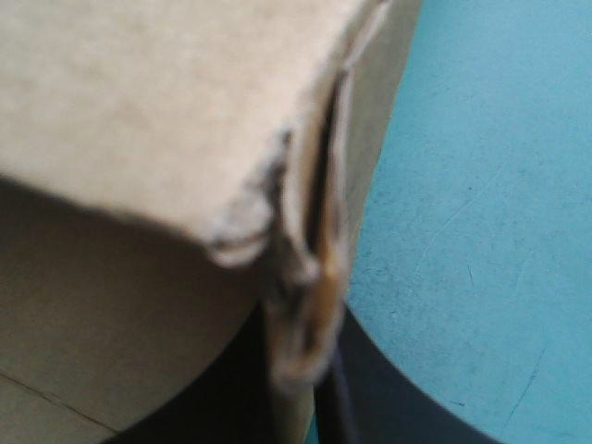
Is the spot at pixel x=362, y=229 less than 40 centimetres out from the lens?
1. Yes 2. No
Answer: 1
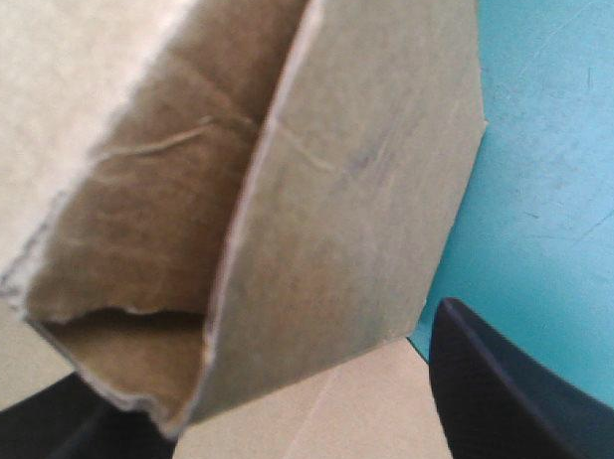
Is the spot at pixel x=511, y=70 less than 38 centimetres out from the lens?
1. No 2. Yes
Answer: 2
